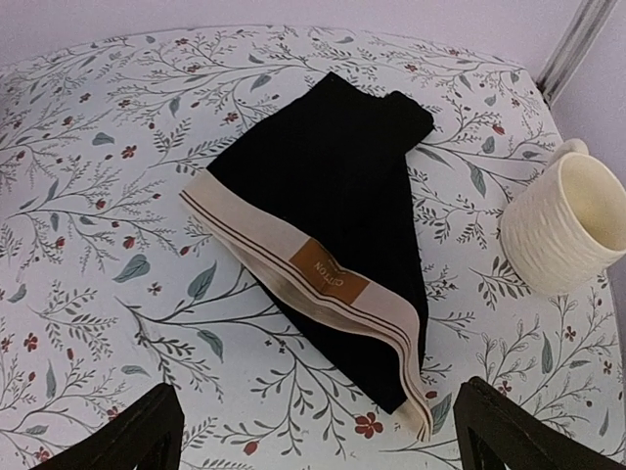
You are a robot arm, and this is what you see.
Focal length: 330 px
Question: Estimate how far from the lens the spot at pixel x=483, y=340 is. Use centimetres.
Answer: 22.3 cm

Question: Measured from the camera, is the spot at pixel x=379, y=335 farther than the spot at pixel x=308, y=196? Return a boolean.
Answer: false

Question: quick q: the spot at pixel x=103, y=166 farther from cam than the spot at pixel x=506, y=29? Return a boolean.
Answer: false

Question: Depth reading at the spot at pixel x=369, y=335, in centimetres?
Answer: 19.4 cm

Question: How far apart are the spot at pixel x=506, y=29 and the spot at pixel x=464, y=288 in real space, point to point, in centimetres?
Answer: 37.7 cm

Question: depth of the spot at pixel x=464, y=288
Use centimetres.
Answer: 24.1 cm

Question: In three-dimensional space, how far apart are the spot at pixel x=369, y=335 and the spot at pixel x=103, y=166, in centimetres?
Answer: 28.5 cm

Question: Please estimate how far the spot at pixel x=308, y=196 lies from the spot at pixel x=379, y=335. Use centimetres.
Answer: 11.6 cm

